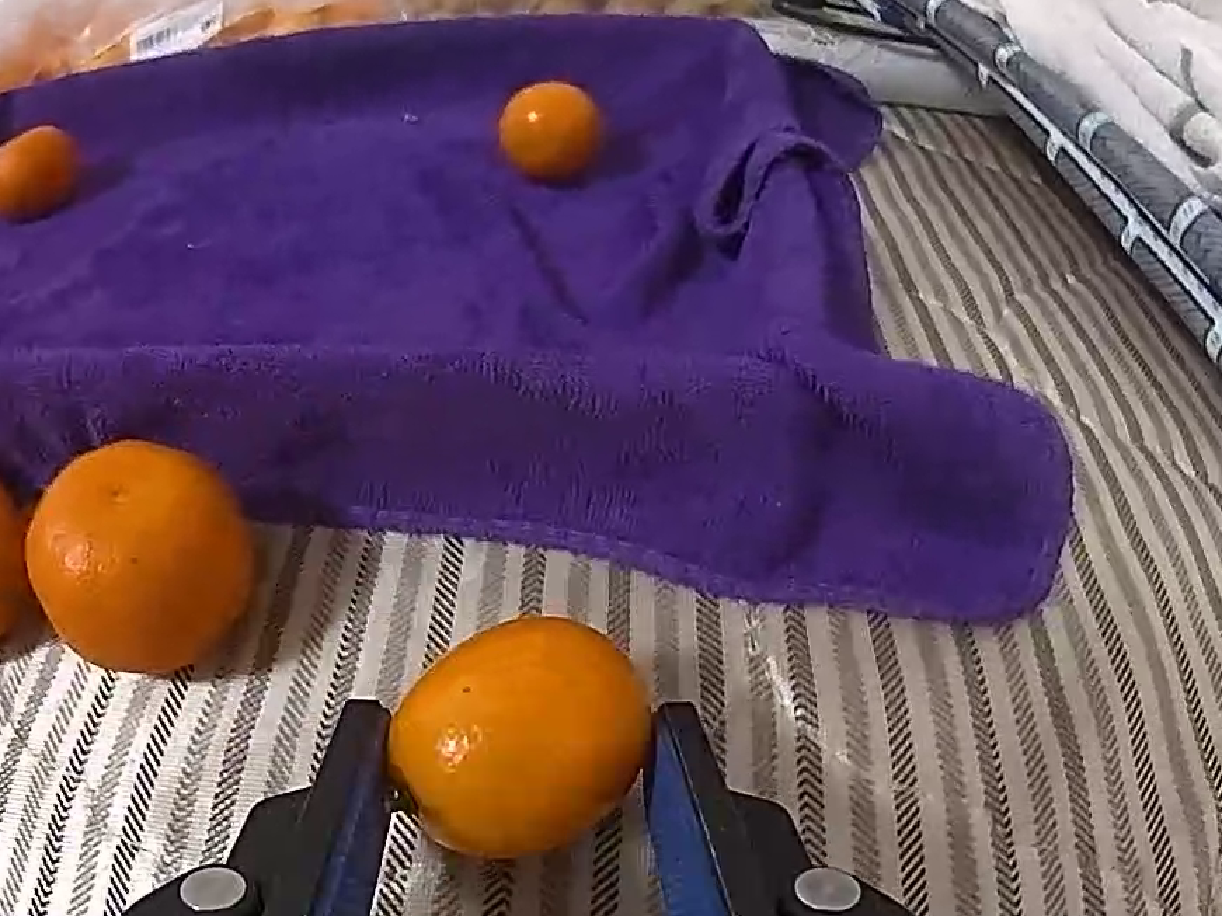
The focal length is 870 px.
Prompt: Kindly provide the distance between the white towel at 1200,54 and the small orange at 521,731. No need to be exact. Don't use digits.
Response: Twenty-six centimetres

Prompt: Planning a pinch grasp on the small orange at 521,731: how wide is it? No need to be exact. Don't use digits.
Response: Three centimetres

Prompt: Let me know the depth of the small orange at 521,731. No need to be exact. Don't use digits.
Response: Ten centimetres

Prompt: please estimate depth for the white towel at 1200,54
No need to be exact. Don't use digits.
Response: Seventeen centimetres

